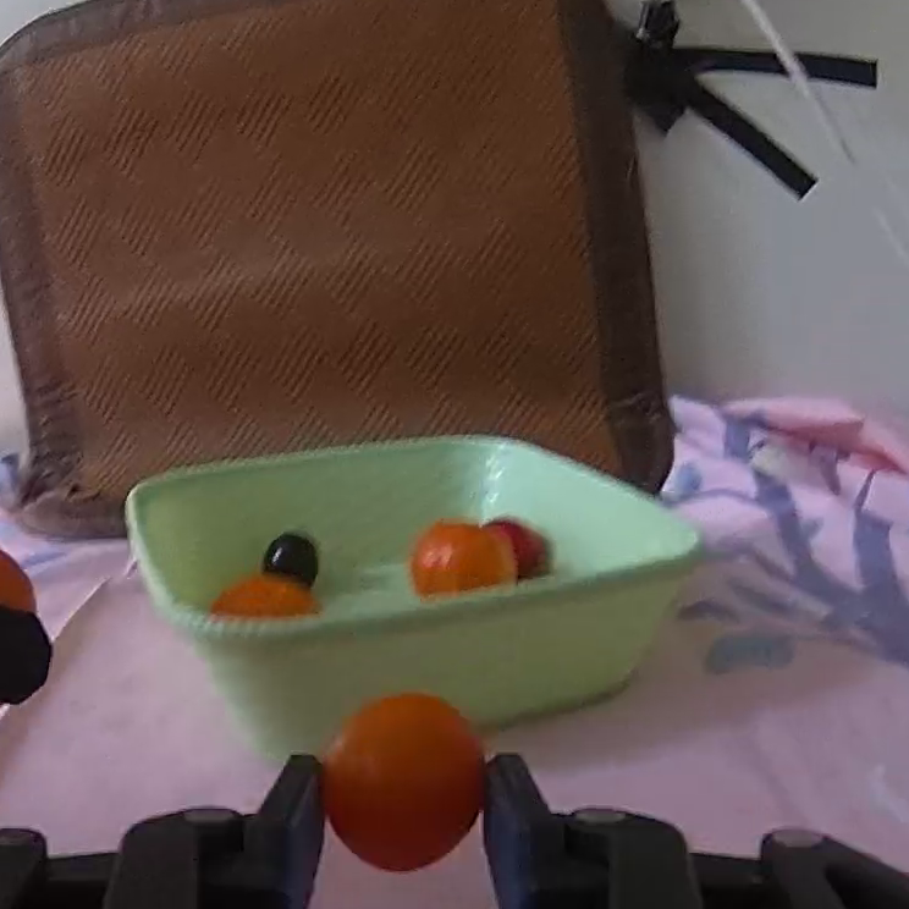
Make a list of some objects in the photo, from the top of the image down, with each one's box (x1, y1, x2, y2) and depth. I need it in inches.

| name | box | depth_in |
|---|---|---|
| light green plastic basket | [126, 437, 700, 755] | 10.4 |
| red round fruit | [485, 518, 551, 579] | 14.1 |
| black round fruit | [263, 531, 320, 589] | 14.2 |

